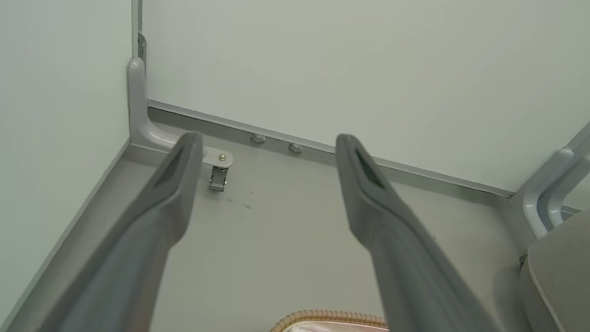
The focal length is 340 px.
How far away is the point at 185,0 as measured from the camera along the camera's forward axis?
55.4 centimetres

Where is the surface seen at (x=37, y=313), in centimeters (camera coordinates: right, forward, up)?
(-36.3, 45.0, -21.2)

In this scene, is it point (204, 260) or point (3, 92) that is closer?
point (3, 92)

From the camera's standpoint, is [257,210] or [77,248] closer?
[77,248]

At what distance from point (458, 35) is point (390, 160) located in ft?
1.026

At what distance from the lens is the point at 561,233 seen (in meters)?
0.617

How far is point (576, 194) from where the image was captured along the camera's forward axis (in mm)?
879

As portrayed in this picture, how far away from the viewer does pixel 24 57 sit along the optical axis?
271 millimetres

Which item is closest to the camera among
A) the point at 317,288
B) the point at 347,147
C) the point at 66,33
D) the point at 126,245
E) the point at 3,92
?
the point at 126,245

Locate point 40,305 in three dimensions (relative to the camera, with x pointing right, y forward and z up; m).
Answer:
(-0.364, 0.456, -0.204)

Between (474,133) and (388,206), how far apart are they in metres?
0.769

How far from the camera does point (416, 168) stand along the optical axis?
0.828 meters

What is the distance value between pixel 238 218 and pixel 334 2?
441 mm

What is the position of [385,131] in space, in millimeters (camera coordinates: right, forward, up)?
(199, 754, 77)

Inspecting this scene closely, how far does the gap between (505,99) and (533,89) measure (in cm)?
5.2

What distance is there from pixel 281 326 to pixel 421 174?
0.570 metres

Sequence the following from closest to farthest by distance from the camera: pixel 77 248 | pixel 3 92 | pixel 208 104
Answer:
pixel 3 92 → pixel 77 248 → pixel 208 104

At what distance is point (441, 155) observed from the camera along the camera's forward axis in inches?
31.41

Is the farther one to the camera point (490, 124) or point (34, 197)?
point (490, 124)

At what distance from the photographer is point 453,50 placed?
62.1 centimetres

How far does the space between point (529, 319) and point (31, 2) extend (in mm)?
872

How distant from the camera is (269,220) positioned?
0.687 metres

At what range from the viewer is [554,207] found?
0.864 meters
